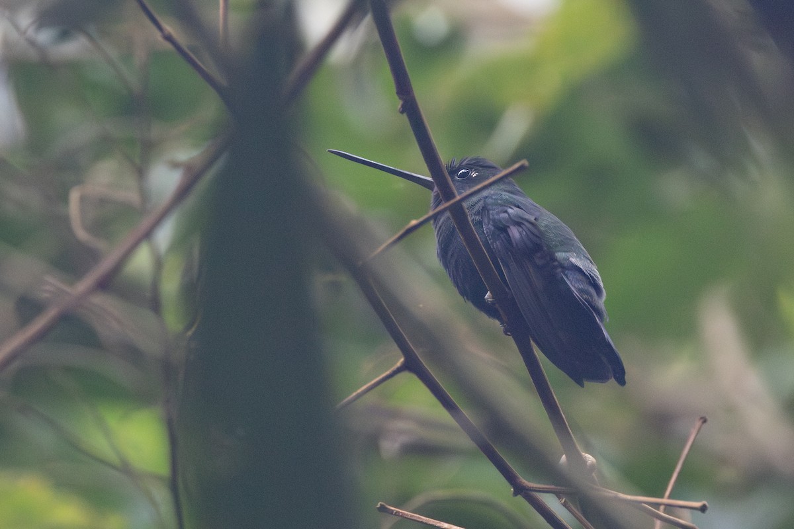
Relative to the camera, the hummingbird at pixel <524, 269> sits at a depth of 14.0 inches.
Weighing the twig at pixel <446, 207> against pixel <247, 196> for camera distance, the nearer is pixel <247, 196>.
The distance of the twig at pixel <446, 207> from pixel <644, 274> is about 5.9 inches.
